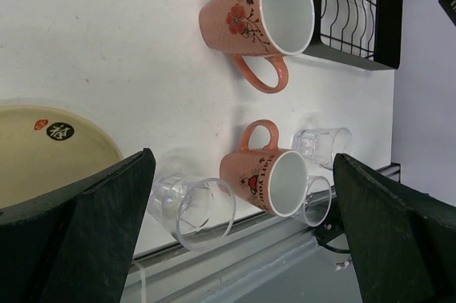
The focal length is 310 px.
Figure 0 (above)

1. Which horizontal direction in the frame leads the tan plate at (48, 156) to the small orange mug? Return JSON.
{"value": "right"}
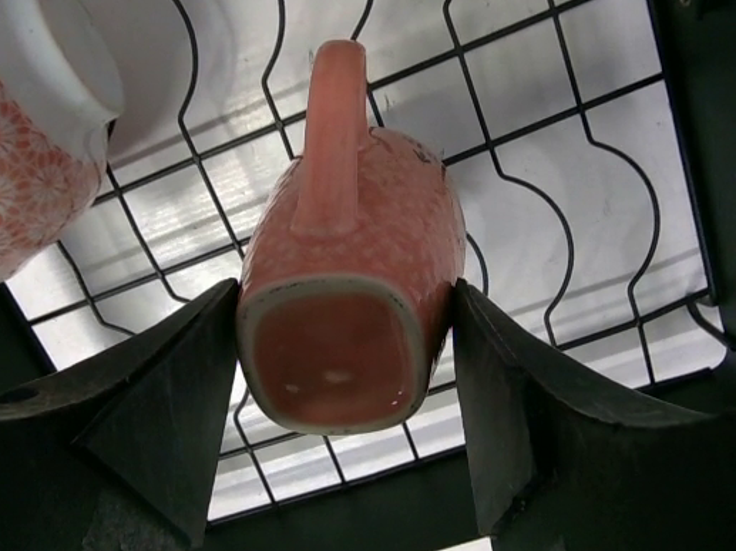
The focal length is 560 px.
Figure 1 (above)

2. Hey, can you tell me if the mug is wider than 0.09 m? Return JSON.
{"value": false}
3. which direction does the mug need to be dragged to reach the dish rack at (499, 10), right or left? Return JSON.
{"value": "right"}
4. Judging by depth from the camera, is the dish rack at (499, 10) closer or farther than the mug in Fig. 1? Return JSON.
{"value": "farther"}
